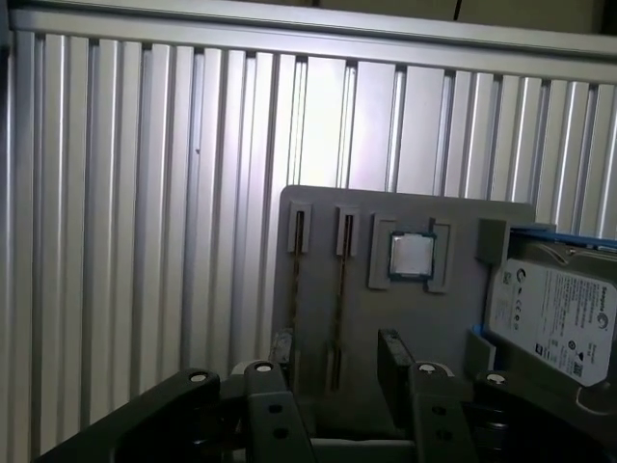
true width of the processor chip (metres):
0.032
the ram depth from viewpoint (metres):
0.298
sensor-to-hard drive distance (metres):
0.231
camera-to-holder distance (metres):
0.307
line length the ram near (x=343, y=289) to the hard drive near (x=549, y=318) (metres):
0.138
